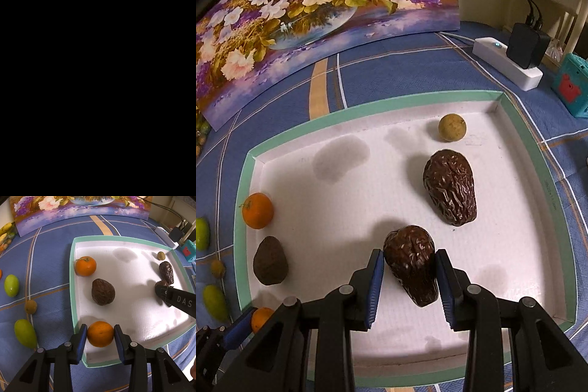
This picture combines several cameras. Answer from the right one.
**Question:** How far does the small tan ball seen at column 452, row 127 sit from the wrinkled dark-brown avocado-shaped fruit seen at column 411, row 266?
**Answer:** 0.116m

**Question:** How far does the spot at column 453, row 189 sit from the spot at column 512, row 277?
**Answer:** 0.088m

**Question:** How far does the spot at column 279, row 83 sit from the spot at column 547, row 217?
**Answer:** 0.449m

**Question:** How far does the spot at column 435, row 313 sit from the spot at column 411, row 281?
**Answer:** 0.042m

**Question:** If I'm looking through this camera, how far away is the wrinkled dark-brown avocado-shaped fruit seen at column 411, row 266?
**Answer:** 0.107m

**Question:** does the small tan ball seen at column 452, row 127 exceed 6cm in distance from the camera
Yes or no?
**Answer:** Yes

